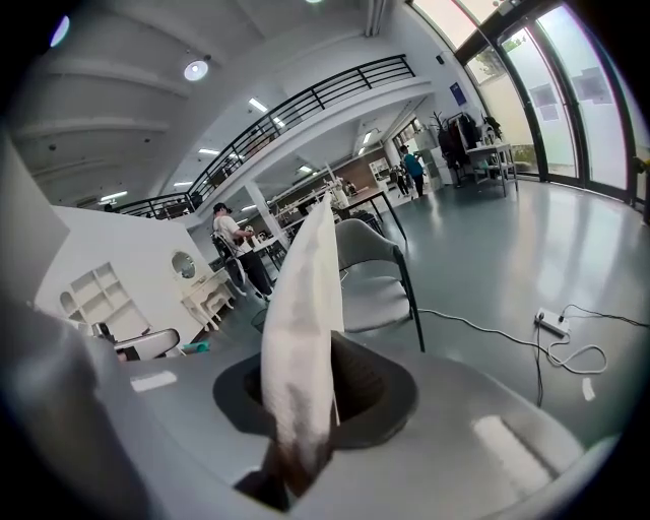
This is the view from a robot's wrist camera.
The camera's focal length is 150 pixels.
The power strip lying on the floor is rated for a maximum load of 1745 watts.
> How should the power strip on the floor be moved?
Lift it by its body and keep the cables slack, rather than pulling on the cords.
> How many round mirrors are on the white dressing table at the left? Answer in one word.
One
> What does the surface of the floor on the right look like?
smooth, glossy and reflective
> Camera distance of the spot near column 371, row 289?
0.76 m
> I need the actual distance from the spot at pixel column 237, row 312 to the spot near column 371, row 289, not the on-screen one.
2.58 m
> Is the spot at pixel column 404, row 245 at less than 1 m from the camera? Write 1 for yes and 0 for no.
0
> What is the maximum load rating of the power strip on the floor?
The power strip is rated for a maximum load of 1745 watts.
